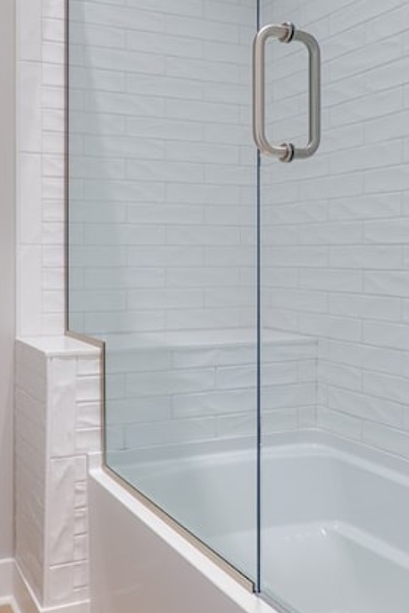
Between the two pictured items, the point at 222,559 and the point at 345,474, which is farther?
the point at 345,474

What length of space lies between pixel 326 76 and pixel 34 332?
1110 millimetres

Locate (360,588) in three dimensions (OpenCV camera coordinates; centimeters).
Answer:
(31, 58, 161)

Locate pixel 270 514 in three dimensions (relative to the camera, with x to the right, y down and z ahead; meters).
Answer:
(0.12, 0.39, 1.46)

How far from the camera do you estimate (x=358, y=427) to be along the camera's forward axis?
1941 millimetres

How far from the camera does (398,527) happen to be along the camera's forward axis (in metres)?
1.77

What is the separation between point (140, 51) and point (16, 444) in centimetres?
120

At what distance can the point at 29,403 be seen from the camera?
2000 millimetres

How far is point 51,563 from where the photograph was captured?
75.1 inches

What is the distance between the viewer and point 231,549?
1.42 m

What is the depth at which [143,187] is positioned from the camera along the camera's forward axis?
6.33 feet

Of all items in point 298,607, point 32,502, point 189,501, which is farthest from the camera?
point 32,502

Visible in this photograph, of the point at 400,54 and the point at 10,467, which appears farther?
the point at 10,467

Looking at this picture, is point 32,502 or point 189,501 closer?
point 189,501

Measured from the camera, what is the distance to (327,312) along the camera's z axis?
193 centimetres

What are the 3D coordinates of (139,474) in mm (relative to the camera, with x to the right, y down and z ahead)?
(-166, 407, 1803)

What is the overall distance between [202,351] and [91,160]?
2.28ft

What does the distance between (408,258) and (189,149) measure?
596mm

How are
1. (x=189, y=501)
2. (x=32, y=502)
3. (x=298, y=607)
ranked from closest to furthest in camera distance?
(x=298, y=607) → (x=189, y=501) → (x=32, y=502)

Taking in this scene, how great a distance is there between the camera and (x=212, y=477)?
1629mm

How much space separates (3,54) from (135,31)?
1.35ft

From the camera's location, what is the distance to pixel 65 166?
2.17m

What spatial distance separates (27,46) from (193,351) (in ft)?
3.46
